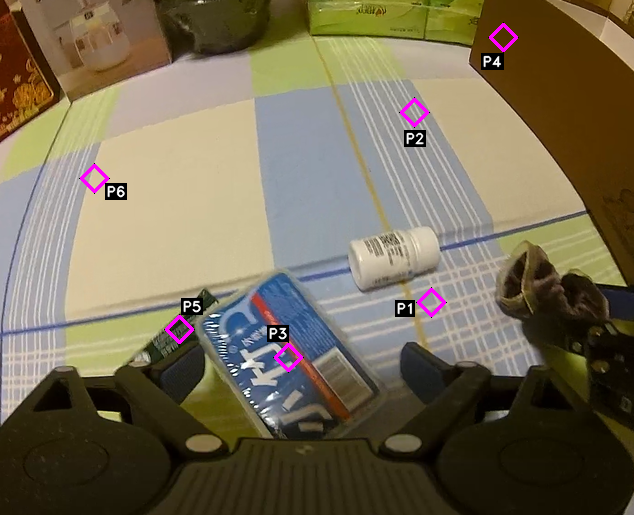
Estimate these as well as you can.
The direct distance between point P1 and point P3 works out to 9 centimeters.
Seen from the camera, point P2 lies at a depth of 26 centimeters.
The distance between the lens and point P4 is 24 centimeters.
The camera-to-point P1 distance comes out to 19 centimeters.
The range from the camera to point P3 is 14 centimeters.
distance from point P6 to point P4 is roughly 39 centimeters
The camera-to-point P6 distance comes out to 23 centimeters.
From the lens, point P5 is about 17 centimeters away.
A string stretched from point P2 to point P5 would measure 24 centimeters.
